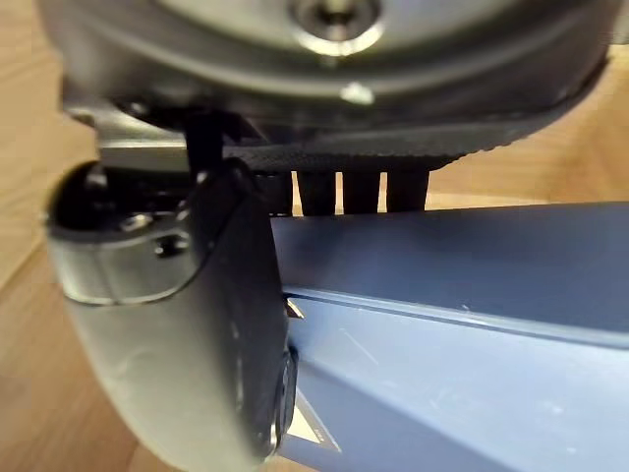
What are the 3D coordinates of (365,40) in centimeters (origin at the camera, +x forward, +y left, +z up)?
(4.2, -0.7, 2.9)

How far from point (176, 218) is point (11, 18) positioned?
0.50 metres

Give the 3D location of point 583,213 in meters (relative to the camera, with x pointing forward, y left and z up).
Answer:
(0.074, -0.066, 0.007)

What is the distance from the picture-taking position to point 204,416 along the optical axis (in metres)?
0.06

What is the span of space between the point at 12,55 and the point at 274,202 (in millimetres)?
440

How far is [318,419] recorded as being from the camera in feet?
0.42

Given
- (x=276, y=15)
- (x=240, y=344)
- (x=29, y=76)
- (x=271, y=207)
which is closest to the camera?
(x=276, y=15)

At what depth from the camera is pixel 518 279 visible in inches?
2.71

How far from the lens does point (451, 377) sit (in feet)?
0.26

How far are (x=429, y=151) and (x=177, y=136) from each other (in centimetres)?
5.1

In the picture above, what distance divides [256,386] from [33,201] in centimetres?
44.0

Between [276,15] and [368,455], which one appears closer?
[276,15]

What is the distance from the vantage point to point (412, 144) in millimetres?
61

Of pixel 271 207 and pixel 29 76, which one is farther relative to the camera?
pixel 29 76

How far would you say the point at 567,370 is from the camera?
0.06m

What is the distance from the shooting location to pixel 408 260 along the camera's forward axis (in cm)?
8.4

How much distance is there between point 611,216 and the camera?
7.2 centimetres
